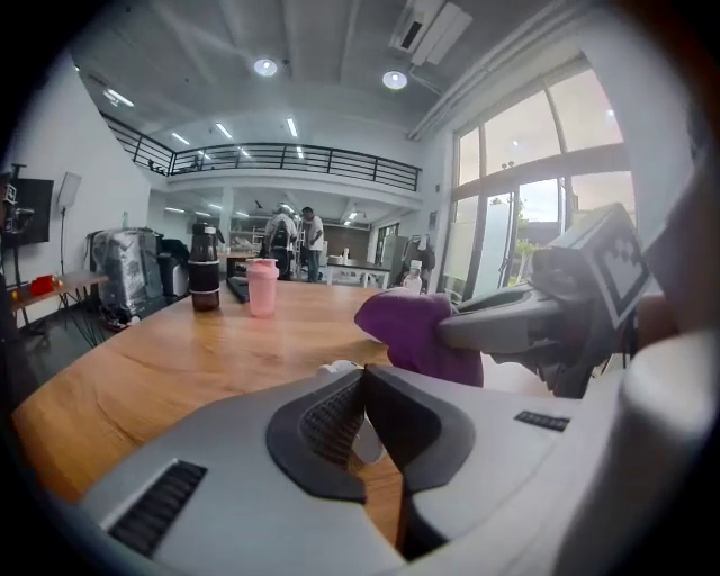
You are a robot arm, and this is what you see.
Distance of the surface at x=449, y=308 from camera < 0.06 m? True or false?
false
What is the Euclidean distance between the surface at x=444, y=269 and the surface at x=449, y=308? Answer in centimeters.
418.5 cm
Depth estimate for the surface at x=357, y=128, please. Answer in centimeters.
357.8 cm
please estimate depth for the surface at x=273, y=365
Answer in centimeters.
27.1 cm
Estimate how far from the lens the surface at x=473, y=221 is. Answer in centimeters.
307.0 cm
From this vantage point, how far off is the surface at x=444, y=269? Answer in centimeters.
384.6 cm
